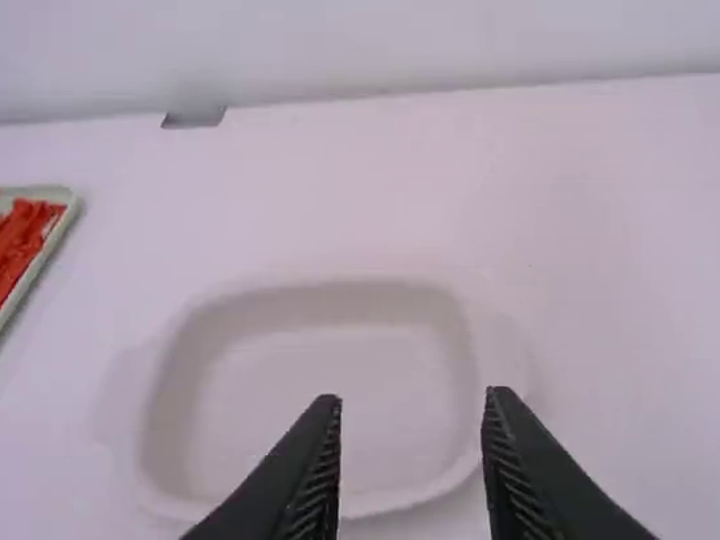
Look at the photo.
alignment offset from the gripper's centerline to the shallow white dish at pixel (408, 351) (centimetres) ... left: 0.4 / down: 14.4
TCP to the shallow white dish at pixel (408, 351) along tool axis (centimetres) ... 19.6
